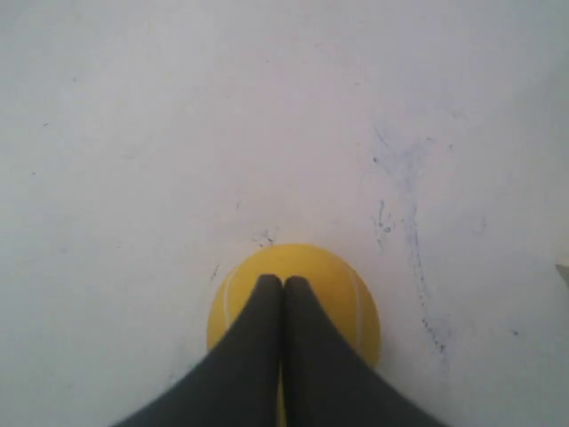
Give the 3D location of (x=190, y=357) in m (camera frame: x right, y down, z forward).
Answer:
(-0.037, 0.064, 0.174)

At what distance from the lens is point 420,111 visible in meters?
0.17

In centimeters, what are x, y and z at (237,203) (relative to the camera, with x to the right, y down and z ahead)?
(-1.8, 0.3, 17.5)

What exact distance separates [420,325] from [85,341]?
13.2 centimetres

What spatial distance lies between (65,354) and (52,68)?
0.11 meters

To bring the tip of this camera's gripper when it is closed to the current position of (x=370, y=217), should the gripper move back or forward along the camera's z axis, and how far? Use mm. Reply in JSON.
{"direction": "forward", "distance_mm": 54}

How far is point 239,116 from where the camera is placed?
0.574 feet

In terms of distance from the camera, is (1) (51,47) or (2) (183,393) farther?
(1) (51,47)

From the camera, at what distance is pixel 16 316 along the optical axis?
17.5 centimetres

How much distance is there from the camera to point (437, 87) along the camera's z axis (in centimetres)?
17.4

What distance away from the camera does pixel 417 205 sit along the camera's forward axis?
17.4 cm

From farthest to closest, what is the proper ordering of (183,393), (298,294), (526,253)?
(526,253), (298,294), (183,393)

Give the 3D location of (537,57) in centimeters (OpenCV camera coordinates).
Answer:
(10.0, -5.4, 17.4)

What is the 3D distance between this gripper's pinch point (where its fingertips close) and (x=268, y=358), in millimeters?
42

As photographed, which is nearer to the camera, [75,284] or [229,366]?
[229,366]

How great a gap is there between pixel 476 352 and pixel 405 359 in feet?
0.09

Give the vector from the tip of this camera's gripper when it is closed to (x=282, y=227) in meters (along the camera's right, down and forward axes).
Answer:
(0.000, -0.019, 0.054)

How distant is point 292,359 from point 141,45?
5.61 inches

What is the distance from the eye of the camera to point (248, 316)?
0.09m

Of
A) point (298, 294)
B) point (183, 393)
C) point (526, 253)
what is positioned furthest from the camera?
point (526, 253)

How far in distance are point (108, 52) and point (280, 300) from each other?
0.425ft

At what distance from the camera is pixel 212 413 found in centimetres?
6.0

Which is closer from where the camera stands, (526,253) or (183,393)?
(183,393)

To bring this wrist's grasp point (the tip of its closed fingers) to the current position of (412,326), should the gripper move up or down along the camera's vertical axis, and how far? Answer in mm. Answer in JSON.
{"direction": "down", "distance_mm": 20}

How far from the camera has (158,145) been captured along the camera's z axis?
17.5 cm

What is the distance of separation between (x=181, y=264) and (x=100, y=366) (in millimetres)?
51

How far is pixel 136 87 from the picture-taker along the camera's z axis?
0.17 metres
